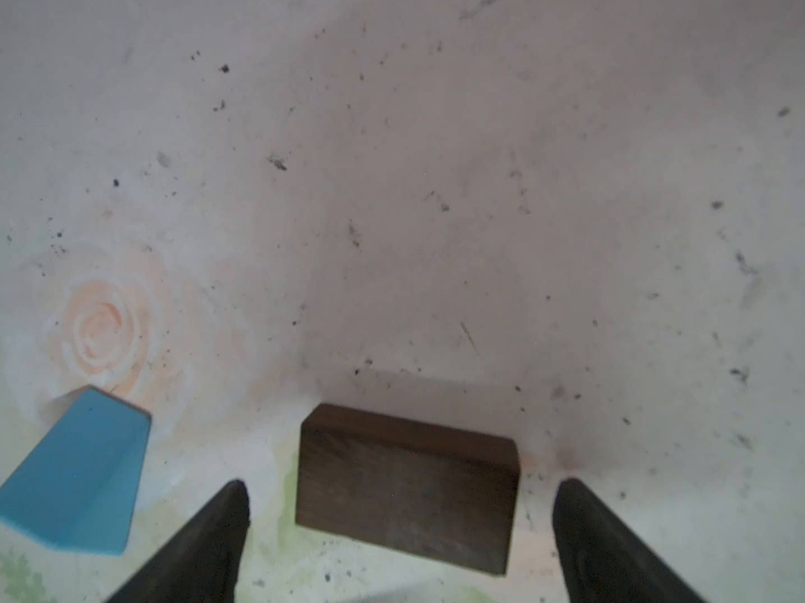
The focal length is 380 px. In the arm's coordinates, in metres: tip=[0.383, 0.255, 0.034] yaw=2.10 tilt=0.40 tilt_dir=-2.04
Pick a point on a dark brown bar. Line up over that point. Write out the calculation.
Dark brown bar: at (408, 472)
Where the gripper would land: (404, 482)
Error right in the image ≈ 0.002 m
Error up in the image ≈ 0.003 m
Image right, in the arm's axes = (cos(yaw), sin(yaw)) = (cos(2.10), sin(2.10)) = (-0.505, 0.863)
Image up, in the arm's axes = (-sin(yaw), cos(yaw)) = (-0.863, -0.505)
Move = error right × image right + error up × image up = 0.002 × (-0.505, 0.863) + 0.003 × (-0.863, -0.505) = (-0.004, 0.000) m
Goal = tip + move = (0.383, 0.255) + (-0.004, 0.000) = (0.379, 0.255) m
Distance to move = √((-0.004)² + 0.000²) = 0.004 m
Lined up before the move (within 0.02 m)? 0.004 < 0.02, so yes
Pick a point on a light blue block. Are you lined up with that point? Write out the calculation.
Light blue block: at (77, 478)
Where the gripper would land: (404, 482)
Error right in the image ≈ -0.104 m
Error up in the image ≈ -0.009 m
Image right, in the arm's axes = (cos(yaw), sin(yaw)) = (cos(2.10), sin(2.10)) = (-0.505, 0.863)
Image up, in the arm's axes = (-sin(yaw), cos(yaw)) = (-0.863, -0.505)
Move = error right × image right + error up × image up = -0.104 × (-0.505, 0.863) + (-0.009) × (-0.863, -0.505) = (0.060, -0.085) m
Goal = tip + move = (0.383, 0.255) + (0.060, -0.085) = (0.443, 0.170) m
Distance to move = √(0.060² + (-0.085)²) = 0.104 m
Lined up (within 0.02 m)? 0.104 ≥ 0.02, so no
